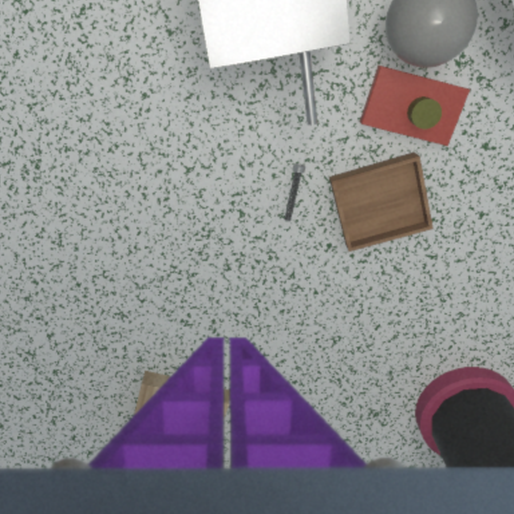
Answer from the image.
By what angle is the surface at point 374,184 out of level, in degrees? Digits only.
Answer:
0
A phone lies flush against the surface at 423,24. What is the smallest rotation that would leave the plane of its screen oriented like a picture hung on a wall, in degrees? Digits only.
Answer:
65
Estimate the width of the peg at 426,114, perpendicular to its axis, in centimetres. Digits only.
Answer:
2.1
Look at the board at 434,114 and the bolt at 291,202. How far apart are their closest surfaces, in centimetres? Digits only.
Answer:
5.0
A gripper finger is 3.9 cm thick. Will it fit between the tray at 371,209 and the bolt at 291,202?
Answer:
No
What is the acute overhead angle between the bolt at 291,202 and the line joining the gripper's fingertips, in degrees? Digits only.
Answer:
80
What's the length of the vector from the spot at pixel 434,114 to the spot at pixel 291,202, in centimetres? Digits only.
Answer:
11.9
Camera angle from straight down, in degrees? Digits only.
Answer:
22
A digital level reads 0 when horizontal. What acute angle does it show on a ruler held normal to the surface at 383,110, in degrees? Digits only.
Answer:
90
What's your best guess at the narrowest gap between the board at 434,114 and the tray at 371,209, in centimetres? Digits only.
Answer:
1.1
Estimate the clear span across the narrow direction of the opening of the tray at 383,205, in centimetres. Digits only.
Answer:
5.3
